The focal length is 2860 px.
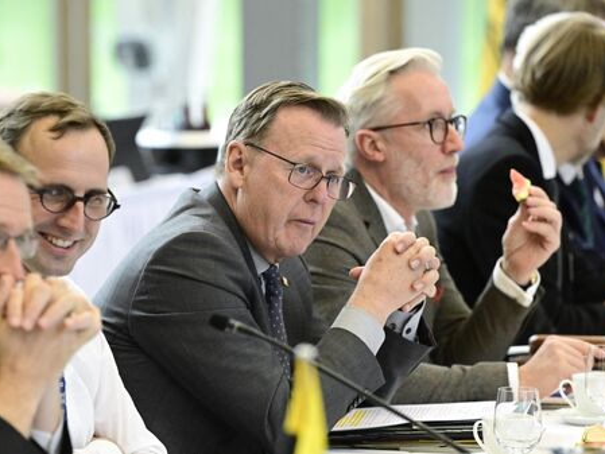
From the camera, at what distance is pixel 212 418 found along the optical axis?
5.05m

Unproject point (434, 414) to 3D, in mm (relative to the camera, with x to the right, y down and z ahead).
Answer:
(249, 353, 5387)

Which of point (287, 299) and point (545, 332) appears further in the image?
point (545, 332)

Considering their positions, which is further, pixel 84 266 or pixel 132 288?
pixel 84 266

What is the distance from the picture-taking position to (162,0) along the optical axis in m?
17.0

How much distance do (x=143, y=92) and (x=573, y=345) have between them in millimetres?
11698

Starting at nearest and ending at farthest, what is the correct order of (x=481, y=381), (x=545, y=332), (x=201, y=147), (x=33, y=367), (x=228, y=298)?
(x=33, y=367) < (x=228, y=298) < (x=481, y=381) < (x=545, y=332) < (x=201, y=147)

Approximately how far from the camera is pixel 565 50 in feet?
25.9

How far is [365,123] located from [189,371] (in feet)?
5.78

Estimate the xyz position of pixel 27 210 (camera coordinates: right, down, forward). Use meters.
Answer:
(-0.36, -0.02, 3.78)

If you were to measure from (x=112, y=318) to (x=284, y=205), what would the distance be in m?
0.39

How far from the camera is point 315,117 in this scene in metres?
5.33

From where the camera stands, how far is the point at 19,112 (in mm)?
4711

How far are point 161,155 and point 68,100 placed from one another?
28.0ft

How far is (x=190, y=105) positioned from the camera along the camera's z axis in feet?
45.7

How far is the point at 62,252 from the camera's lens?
4.58 metres

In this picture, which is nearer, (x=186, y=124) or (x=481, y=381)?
(x=481, y=381)

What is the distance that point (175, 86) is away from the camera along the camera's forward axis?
16875mm

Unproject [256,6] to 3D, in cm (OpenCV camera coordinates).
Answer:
(-25, -121, 1569)

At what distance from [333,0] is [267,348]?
1050 centimetres

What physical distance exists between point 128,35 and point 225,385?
12602 millimetres

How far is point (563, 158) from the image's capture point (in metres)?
8.11

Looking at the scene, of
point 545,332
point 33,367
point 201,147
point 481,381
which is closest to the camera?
point 33,367
